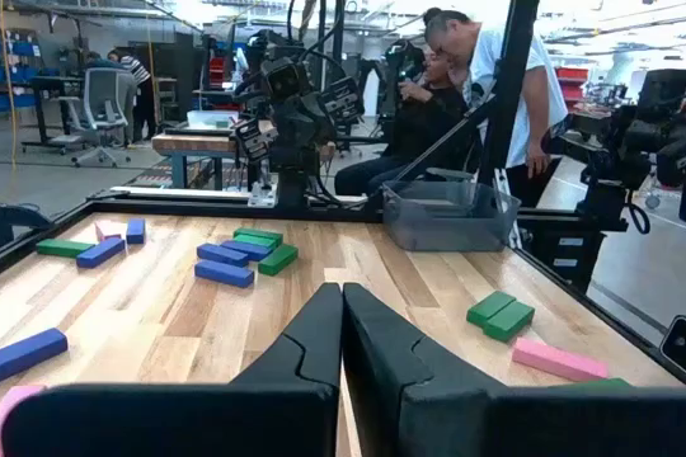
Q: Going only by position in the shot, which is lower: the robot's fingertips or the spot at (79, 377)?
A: The spot at (79, 377).
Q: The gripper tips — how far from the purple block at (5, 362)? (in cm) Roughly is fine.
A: 36 centimeters.
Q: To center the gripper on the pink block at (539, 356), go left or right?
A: Right.
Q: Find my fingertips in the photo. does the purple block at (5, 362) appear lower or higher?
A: Lower.
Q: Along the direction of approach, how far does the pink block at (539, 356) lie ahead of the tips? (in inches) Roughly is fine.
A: 9 inches.
